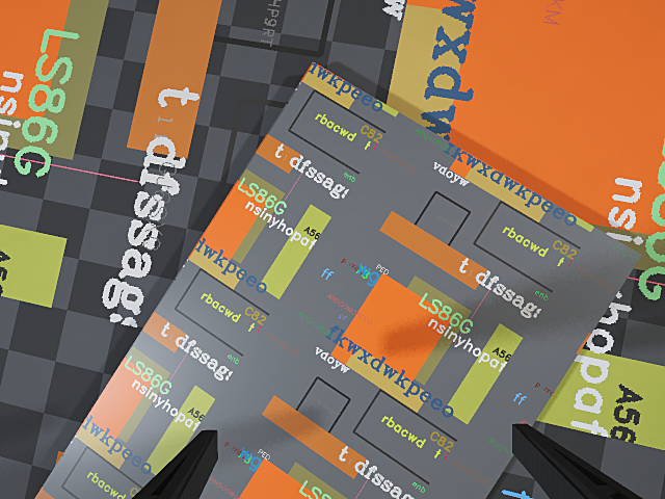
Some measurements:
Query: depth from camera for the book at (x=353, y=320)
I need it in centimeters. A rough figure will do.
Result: I'd estimate 15 centimeters.
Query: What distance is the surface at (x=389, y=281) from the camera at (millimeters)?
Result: The surface at (x=389, y=281) sits about 153 millimeters away.
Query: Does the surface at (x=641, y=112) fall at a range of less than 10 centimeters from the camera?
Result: no
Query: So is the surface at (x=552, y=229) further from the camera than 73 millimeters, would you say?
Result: yes
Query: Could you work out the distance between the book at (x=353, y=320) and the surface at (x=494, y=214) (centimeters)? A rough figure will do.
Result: Around 7 centimeters.
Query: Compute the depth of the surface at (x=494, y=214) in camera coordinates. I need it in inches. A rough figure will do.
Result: Approximately 6 inches.
